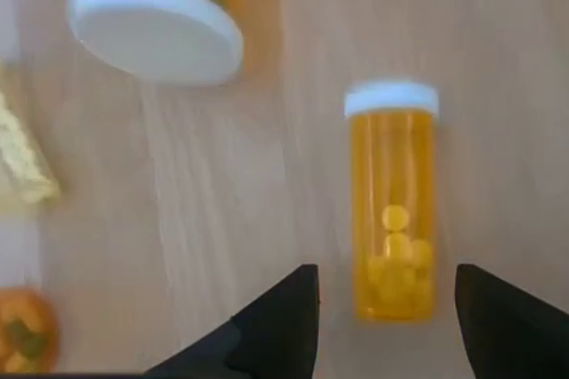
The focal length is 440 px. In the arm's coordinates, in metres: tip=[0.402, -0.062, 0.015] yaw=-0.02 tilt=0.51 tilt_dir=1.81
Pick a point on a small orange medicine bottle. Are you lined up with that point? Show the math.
Small orange medicine bottle: pixel (392, 206)
Where the gripper would land: (390, 285)
Gap right in the picture ≈ 0.002 m
Gap up in the picture ≈ 0.020 m
Picture right, in the arm's axes = (cos(yaw), sin(yaw)) = (cos(-0.02), sin(-0.02)) = (1.000, -0.020)
Picture up, in the arm's axes = (-sin(yaw), cos(yaw)) = (0.020, 1.000)
Move = gap right × picture right + gap up × picture up = 0.002 × (1.000, -0.020) + 0.020 × (0.020, 1.000) = (0.002, 0.020) m
Goal = tip + move = (0.402, -0.062) + (0.002, 0.020) = (0.404, -0.042) m
Length of the move = √(0.002² + 0.020²) = 0.02010 m
Lined up (within 0.02 m)? 0.02010 ≥ 0.02, so no
